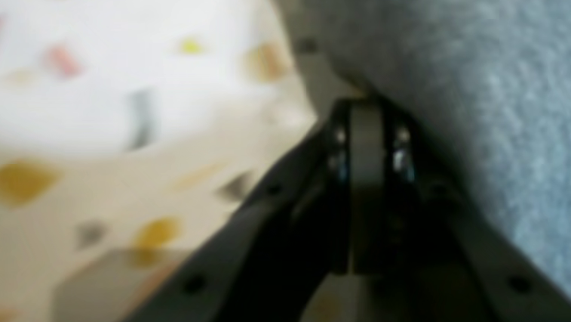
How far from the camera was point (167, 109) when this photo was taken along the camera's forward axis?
105 millimetres

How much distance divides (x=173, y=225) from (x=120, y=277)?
17 mm

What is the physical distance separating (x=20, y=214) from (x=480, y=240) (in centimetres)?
10.0

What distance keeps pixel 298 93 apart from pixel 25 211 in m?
0.07

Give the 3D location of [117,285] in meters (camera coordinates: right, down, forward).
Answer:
(-0.038, 0.029, 0.106)

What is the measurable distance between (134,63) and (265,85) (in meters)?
0.03

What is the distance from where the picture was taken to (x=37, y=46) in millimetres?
102

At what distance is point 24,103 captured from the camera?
10.3cm

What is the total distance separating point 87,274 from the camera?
0.347ft

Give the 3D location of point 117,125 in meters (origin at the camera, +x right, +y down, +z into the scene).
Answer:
(-0.038, -0.008, 0.104)

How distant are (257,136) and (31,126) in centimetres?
4.9

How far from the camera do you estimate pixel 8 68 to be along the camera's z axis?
0.336ft

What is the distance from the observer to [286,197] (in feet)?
0.29

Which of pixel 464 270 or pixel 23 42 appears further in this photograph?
pixel 23 42

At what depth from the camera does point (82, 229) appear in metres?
0.10

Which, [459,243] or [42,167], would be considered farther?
[42,167]

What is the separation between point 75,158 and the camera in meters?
0.10

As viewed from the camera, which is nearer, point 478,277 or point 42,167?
point 478,277

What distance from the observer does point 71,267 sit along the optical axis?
10.5cm

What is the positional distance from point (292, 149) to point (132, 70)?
41 millimetres

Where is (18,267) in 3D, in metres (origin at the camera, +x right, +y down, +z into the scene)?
(-0.059, 0.024, 0.105)
